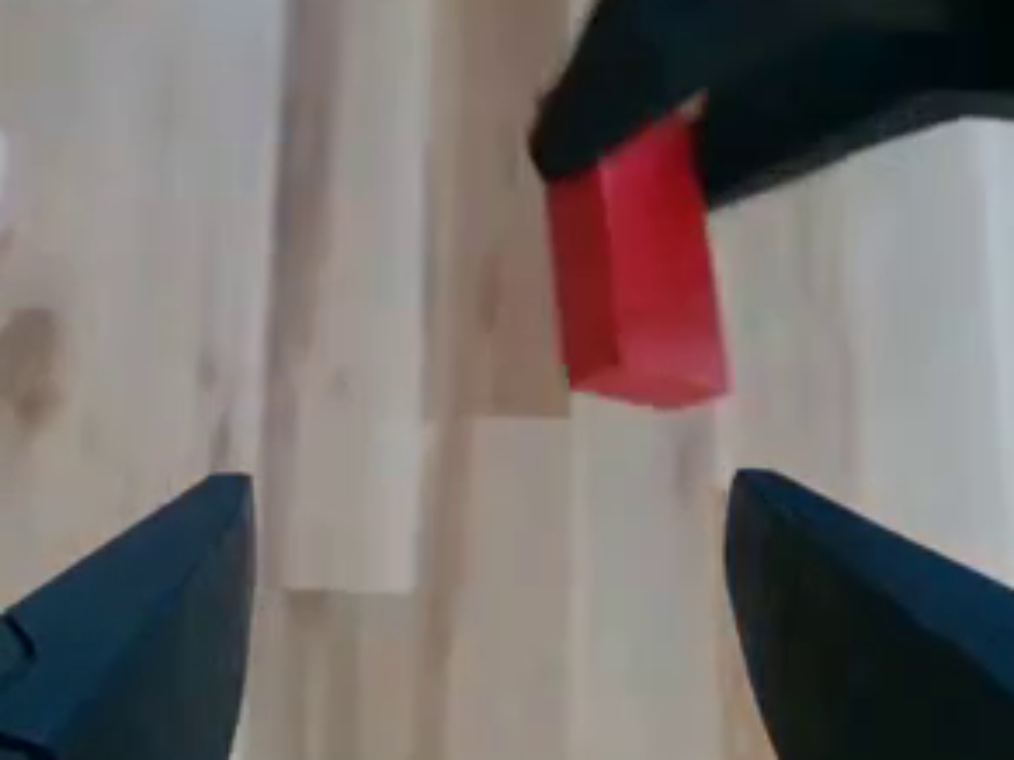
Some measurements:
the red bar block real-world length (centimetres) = 4.5
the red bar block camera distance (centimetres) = 19.9
